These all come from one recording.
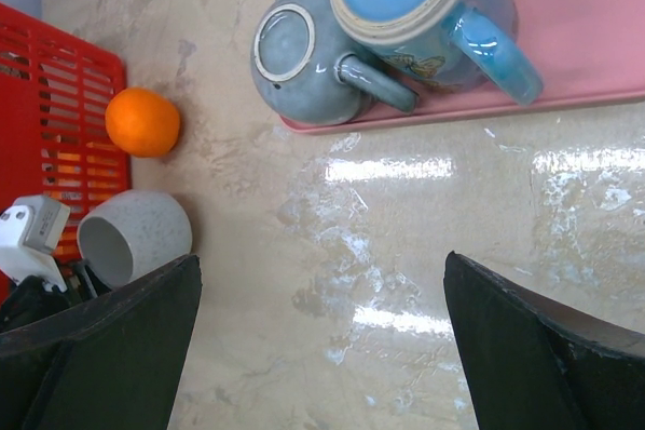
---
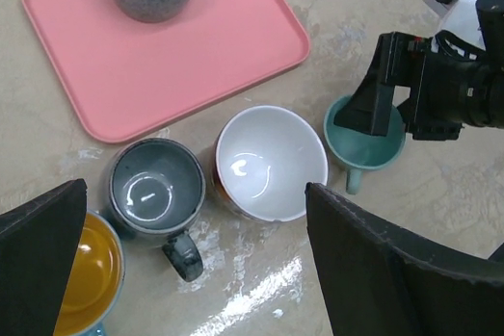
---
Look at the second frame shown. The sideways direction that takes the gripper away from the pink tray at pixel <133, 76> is right.
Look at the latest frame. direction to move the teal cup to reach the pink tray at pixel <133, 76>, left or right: left
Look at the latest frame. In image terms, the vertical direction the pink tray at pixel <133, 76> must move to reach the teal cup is down.
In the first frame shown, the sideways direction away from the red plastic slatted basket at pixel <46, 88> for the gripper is right.
